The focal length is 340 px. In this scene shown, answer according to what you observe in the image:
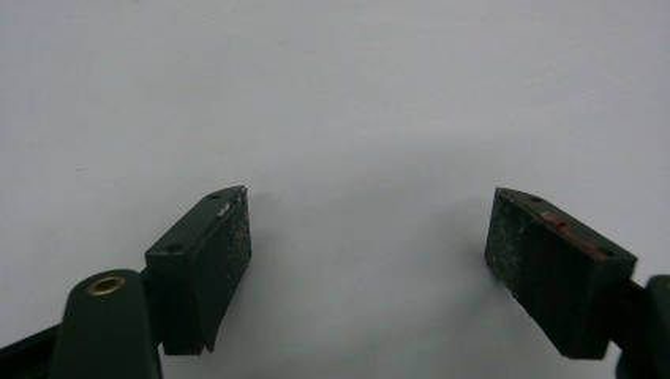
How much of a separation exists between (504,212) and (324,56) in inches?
4.18

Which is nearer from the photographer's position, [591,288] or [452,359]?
[591,288]

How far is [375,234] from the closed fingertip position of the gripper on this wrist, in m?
0.009

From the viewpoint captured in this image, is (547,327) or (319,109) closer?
(547,327)

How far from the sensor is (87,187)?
0.124m

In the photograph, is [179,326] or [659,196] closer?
[179,326]

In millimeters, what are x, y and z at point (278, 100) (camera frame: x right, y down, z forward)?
(-23, -37, 142)

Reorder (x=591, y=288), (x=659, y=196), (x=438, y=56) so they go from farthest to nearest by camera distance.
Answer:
(x=438, y=56)
(x=659, y=196)
(x=591, y=288)

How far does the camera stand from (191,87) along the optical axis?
145 millimetres

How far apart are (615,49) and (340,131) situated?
0.445 feet

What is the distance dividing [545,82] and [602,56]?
3.6cm

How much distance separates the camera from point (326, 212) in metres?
0.118

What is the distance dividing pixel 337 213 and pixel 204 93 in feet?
0.257

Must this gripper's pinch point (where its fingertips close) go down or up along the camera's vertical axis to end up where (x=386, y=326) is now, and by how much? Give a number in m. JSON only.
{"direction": "down", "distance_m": 0.033}

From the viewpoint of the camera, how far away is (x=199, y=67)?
15.1 cm

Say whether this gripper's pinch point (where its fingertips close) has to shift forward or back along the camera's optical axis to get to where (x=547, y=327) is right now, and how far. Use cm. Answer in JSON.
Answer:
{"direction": "back", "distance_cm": 4.1}

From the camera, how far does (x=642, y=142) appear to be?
0.426 ft

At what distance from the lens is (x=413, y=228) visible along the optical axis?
0.375ft

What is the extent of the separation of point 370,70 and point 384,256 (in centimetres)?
8.4

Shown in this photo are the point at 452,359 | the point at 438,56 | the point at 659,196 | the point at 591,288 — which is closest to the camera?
the point at 591,288

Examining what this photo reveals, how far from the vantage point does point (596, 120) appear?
13.5 centimetres

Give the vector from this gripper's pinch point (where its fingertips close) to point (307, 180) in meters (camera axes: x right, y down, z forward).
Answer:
(-0.020, -0.010, 0.011)

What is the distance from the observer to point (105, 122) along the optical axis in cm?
13.7

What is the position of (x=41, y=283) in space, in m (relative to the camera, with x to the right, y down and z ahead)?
(-0.092, 0.030, 0.107)

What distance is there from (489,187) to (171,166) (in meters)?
0.116

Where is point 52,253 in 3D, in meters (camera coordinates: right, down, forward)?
(-0.092, 0.021, 0.112)

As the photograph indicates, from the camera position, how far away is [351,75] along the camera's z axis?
0.148m
